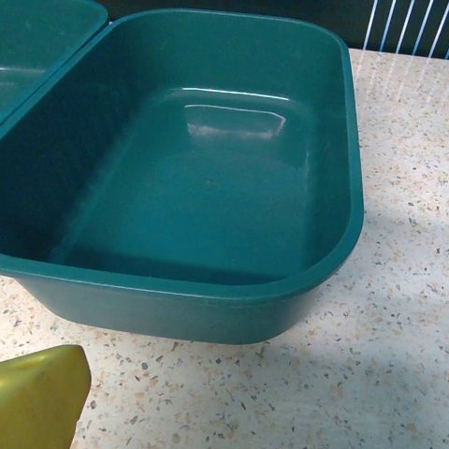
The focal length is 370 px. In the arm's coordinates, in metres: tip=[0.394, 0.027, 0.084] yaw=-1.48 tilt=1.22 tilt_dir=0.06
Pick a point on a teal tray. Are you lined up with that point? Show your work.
Teal tray: pixel (171, 189)
Going straight down, the gripper lands at: (255, 439)
Gap right in the picture ~ -0.056 m
Gap up in the picture ~ 0.141 m
Picture right, in the arm's axes = (cos(yaw), sin(yaw)) = (cos(-1.48), sin(-1.48)) = (0.091, -0.996)
Picture up, in the arm's axes = (-sin(yaw), cos(yaw)) = (0.996, 0.091)
Move = gap right * picture right + gap up * picture up = -0.056 * (0.091, -0.996) + 0.141 * (0.996, 0.091) = (0.135, 0.069) m
Target = tip + move = (0.394, 0.027) + (0.135, 0.069) = (0.529, 0.096) m
Distance to move = sqrt(0.135**2 + 0.069**2) = 0.152 m
Lined up (within 0.02 m)? 0.152 >= 0.02, so no
